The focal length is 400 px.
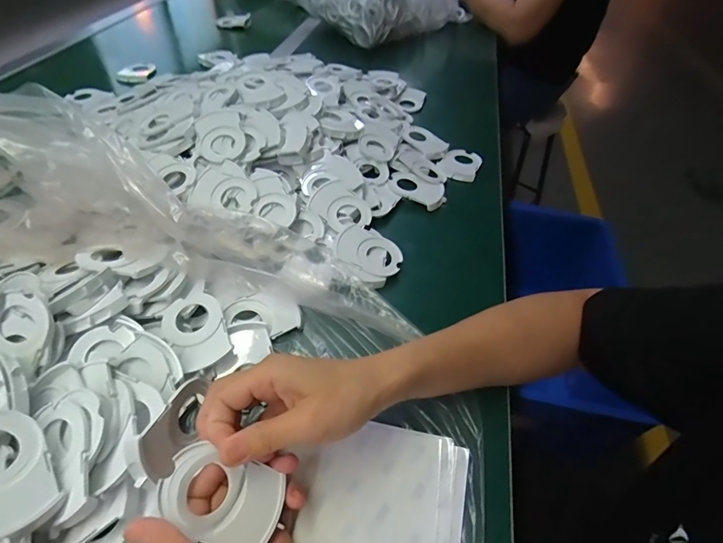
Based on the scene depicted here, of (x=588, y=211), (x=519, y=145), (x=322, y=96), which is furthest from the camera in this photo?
(x=588, y=211)

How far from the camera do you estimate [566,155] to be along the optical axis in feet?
5.220

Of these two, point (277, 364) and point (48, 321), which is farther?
point (48, 321)

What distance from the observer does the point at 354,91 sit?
2.191 feet

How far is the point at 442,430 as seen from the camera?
12.96 inches

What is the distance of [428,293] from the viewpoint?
1.433 ft

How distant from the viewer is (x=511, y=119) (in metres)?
1.301

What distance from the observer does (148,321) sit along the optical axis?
0.370 metres

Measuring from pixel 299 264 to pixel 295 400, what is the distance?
178 mm

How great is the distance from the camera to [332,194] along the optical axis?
47.8 centimetres

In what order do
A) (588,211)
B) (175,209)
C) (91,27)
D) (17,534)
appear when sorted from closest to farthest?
(17,534)
(175,209)
(588,211)
(91,27)

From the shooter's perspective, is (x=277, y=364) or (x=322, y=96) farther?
(x=322, y=96)

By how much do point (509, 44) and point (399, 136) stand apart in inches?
25.83

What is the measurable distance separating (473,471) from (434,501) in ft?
0.125

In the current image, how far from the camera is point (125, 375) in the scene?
307mm

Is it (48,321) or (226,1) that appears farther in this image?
(226,1)

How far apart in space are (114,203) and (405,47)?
0.786 metres

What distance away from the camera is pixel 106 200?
1.334 feet

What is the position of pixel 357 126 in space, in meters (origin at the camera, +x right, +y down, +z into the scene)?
(-0.005, -0.209, 0.574)

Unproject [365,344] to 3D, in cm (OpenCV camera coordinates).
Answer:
(0.4, 7.0, 38.0)

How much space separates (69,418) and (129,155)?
0.243 metres

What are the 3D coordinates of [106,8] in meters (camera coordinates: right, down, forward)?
(-1.311, -1.349, 2.037)

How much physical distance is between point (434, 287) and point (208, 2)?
8.029 ft
